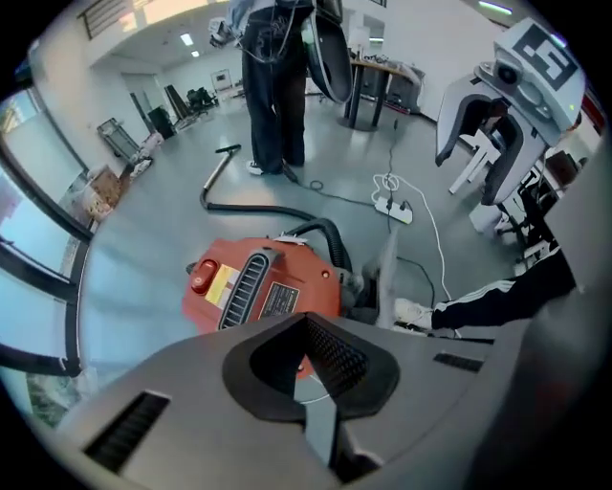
1. how far is the point at 326,183 from the point at 189,189 in real life
Answer in m. No need to be exact.
1.10 m.
2. Give the depth of the point at 363,189 relative to the camera. Answer in m. No need to be exact.
0.92 m.
3. Has the point at 421,131 got more than 3.3 m of space between it and the camera?
No.
4. In this image, which is closer: the point at 361,119 or the point at 189,189?
The point at 189,189.
5. Which is nearer to us in this shot, the point at 321,147 or the point at 208,182?
The point at 208,182.
6. If you stretched a string from the point at 363,189 straight to the point at 421,131, how long would it be, in m? No need to be exact.
2.22 m.
7. I want to know how far the point at 326,183 is from the camera. Answer in m. No need to be exact.
0.94 m.
